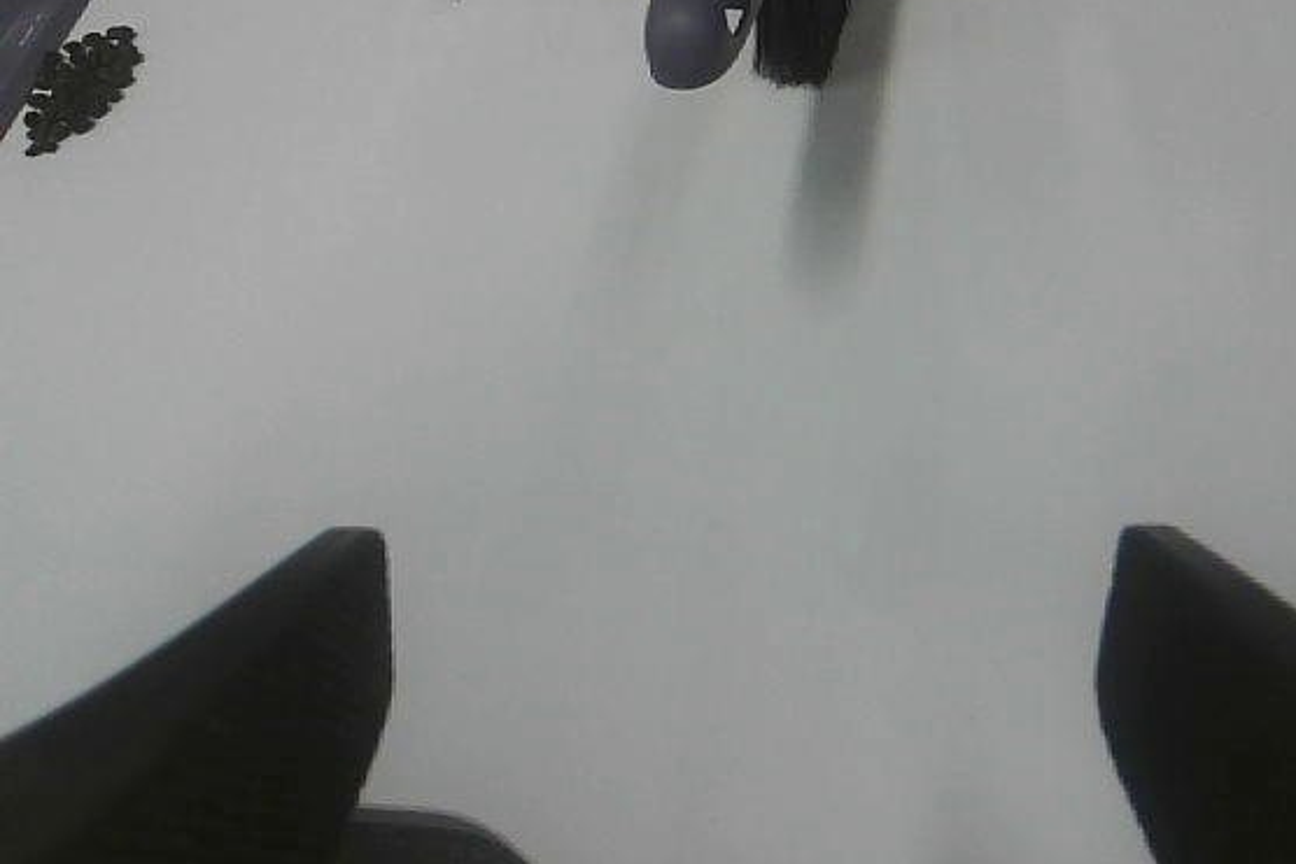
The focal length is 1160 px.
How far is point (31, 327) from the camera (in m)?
0.46
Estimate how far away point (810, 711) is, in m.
0.34
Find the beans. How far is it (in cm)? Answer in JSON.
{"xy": [82, 85], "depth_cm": 54.8}
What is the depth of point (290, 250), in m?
0.47
